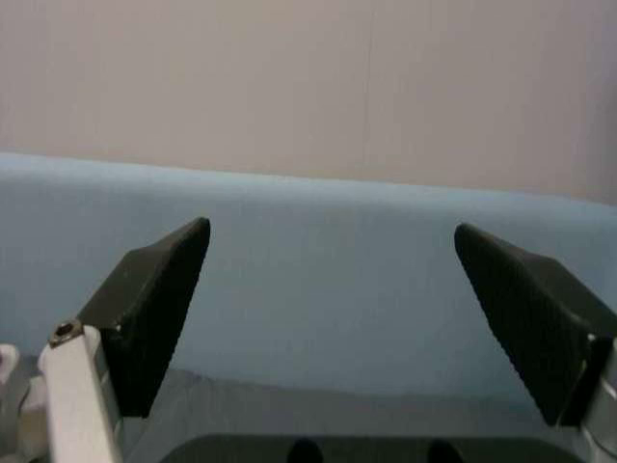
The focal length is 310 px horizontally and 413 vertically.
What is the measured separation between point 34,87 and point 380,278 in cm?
55.1

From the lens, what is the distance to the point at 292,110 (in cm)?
45.2

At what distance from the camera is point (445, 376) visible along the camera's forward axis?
420mm

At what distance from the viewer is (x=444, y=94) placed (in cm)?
43.7

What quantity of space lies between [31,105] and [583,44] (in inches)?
31.55

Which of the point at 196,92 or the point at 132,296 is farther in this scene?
the point at 196,92

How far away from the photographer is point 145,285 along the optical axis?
8.6cm

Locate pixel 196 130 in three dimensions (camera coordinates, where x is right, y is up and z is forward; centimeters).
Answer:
(-16.3, 11.5, 46.5)

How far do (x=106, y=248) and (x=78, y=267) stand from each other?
0.154 feet

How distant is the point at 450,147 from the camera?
0.450 metres

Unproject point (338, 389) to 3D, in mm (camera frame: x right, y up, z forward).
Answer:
(46, -160, 427)

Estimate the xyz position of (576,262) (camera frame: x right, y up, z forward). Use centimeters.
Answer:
(33.8, -2.7, 38.5)

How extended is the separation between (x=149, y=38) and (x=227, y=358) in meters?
0.358

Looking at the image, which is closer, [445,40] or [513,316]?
[513,316]

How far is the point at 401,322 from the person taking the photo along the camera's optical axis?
0.408 m

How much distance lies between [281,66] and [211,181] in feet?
0.524

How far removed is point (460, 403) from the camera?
1.432 ft

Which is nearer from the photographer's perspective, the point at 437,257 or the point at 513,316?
the point at 513,316

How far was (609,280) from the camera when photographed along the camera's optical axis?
1.258 ft

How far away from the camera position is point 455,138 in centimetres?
44.7

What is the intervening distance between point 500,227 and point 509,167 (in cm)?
10.9
